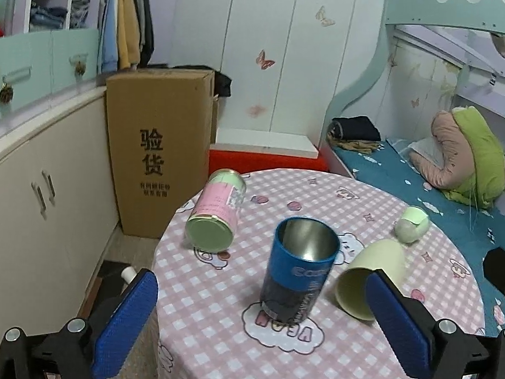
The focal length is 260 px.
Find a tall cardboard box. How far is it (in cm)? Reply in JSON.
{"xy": [159, 113], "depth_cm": 98.3}
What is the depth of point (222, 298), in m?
0.303
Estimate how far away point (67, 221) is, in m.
0.760
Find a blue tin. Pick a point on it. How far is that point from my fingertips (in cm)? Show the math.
Where the fingertips would meet: pixel (259, 267), depth: about 13.1 cm
Blue tin: pixel (305, 247), depth: about 26.0 cm
Forward = object depth - fingertip depth = 26.0 - 13.1 = 12.9 cm
Right of the fingertips: about 4.7 cm
Down from the fingertips: about 1.5 cm
Straight-line distance = sqrt(forward^2 + right^2 + down^2) = sqrt(12.9^2 + 4.7^2 + 1.5^2) = 13.8 cm
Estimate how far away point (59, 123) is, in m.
0.649
